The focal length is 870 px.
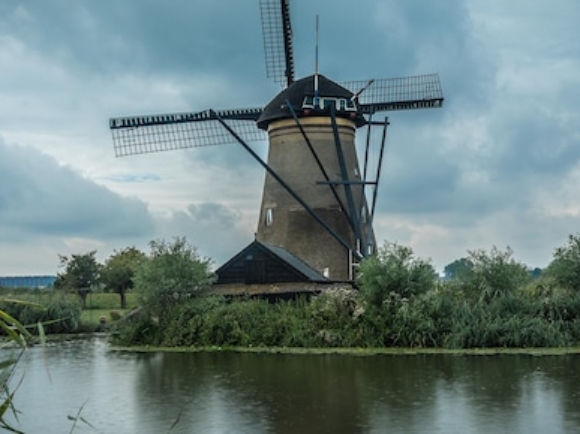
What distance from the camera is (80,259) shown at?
5090cm

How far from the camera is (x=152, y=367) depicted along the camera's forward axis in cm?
2299

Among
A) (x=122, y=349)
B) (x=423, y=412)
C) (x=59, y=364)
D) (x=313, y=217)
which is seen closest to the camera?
(x=423, y=412)

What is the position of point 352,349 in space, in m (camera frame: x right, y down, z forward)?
(1.86, 3.91, 25.78)

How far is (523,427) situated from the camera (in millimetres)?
13595

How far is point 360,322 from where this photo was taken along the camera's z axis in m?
27.0

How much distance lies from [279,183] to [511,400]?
20970 mm

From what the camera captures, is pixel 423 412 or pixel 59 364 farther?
pixel 59 364

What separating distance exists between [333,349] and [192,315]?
5.67 m

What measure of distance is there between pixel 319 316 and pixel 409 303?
289 cm

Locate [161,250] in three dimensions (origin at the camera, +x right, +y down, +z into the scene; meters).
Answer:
(-4.56, 1.19, 30.88)

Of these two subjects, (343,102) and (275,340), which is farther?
(343,102)

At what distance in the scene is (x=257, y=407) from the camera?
51.4ft

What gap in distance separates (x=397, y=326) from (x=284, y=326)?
370 centimetres

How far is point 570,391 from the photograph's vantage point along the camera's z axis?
56.0 feet

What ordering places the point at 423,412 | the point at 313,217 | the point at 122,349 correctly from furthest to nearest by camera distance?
the point at 313,217 → the point at 122,349 → the point at 423,412

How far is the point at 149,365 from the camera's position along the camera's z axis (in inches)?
920

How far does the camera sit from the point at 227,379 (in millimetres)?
19873

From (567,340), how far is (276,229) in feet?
45.9

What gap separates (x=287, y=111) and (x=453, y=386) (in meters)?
19.1

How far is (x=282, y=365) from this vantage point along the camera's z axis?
2253 centimetres

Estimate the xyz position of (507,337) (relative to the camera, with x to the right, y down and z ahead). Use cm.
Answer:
(641, 356, 2578)

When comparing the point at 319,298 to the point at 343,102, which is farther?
the point at 343,102
